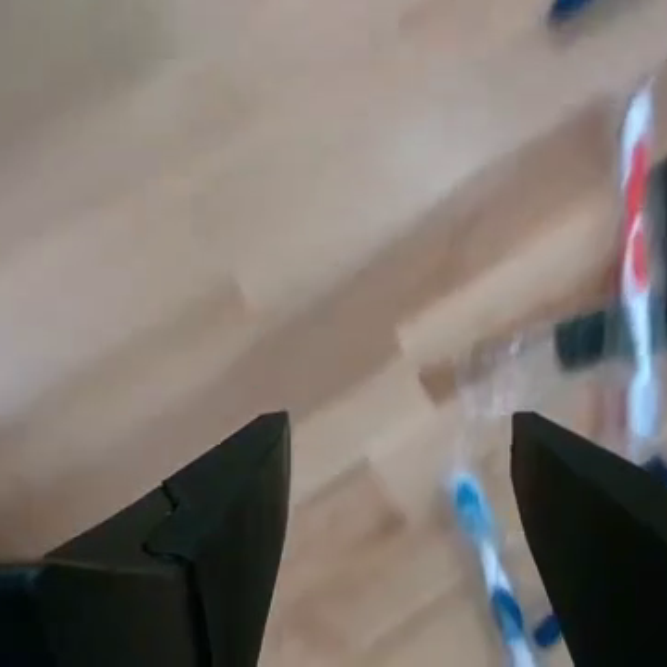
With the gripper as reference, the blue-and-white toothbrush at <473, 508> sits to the right.
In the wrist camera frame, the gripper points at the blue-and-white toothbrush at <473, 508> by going down.
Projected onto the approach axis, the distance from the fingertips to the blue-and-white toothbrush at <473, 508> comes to 0.151m.
